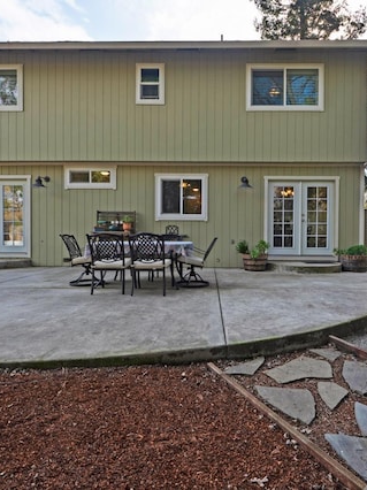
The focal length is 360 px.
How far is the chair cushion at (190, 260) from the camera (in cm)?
492.6
